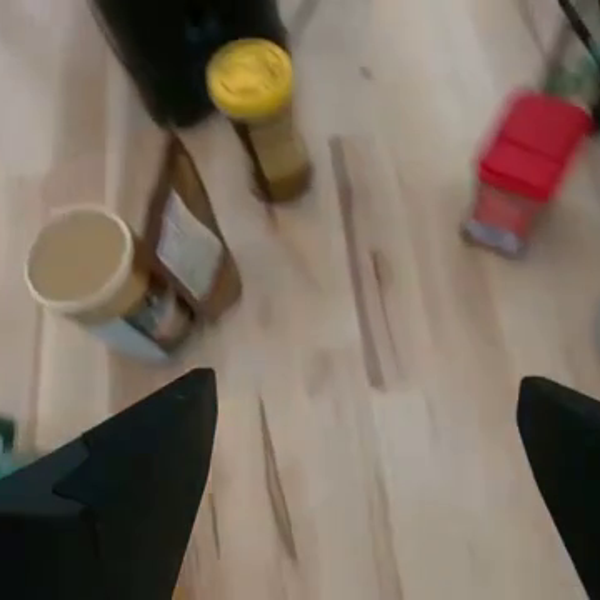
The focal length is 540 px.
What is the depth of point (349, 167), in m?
0.40
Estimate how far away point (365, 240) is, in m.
0.38
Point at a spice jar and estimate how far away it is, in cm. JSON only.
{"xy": [249, 67], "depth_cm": 30.5}
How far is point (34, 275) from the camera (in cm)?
26.8
